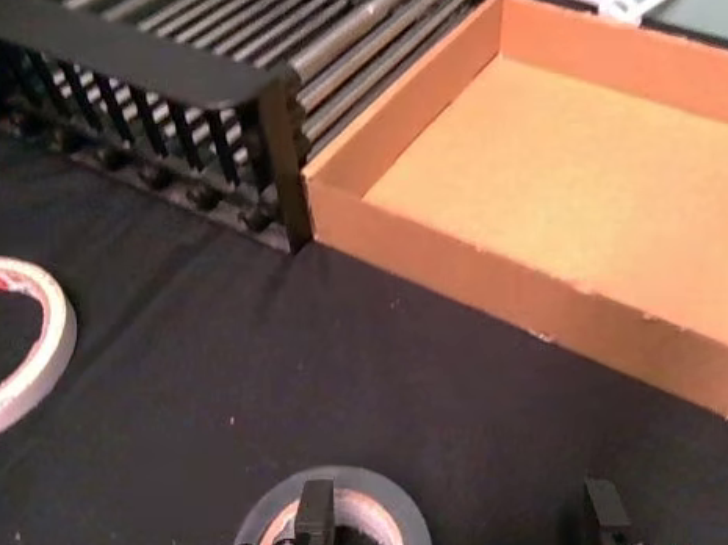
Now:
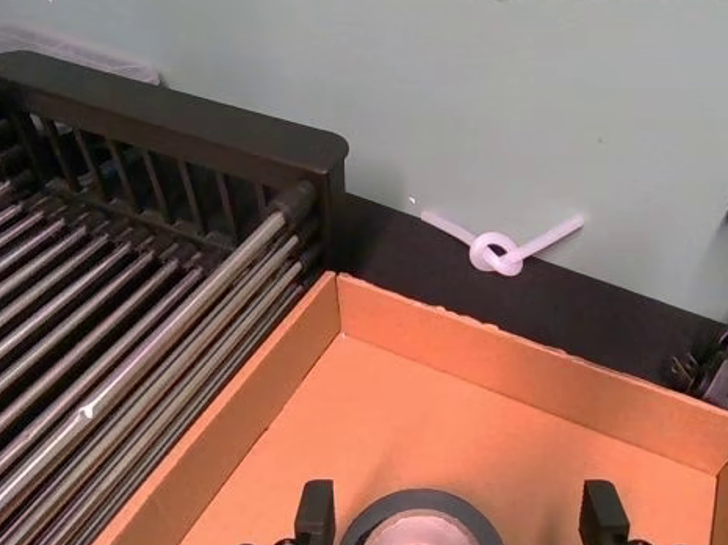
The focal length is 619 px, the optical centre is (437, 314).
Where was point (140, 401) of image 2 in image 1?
[387, 27]
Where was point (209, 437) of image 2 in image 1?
[422, 78]
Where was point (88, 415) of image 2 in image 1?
[367, 13]
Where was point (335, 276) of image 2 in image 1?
out of view
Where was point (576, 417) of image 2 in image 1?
[687, 105]
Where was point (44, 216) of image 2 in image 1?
out of view
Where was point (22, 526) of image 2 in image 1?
[331, 74]
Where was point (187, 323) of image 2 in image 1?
out of view
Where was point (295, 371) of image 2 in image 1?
[468, 68]
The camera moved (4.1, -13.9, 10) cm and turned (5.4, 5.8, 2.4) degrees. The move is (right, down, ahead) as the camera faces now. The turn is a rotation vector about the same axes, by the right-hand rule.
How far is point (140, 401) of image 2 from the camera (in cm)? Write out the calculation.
Same point in image 1: (387, 27)
Lens distortion: small
Without the rotation = (387, 27) rotated by (-5.4, -5.8, -2.4) degrees = (316, 95)
Disparity in y = 95 - 401 = -306 px
Pixels from centre = 95 - 314 = -219 px
Depth = (focal length * move down - pixels from centre * move ahead) / disparity = (619 * (-13.9) - (-219) * 10) / (-306) = (-8604.1 - (-2190)) / (-306) = -6414.1 / (-306) = 21.0 cm
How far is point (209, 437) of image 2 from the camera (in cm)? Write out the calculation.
Same point in image 1: (422, 78)
Lens distortion: small
Without the rotation = (422, 78) rotated by (-5.4, -5.8, -2.4) degrees = (352, 143)
Disparity in y = 143 - 437 = -294 px
Pixels from centre = 143 - 314 = -171 px
Depth = (focal length * move down - pixels from centre * move ahead) / disparity = (619 * (-13.9) - (-171) * 10) / (-294) = (-8604.1 - (-1710)) / (-294) = -6894.1 / (-294) = 23.4 cm
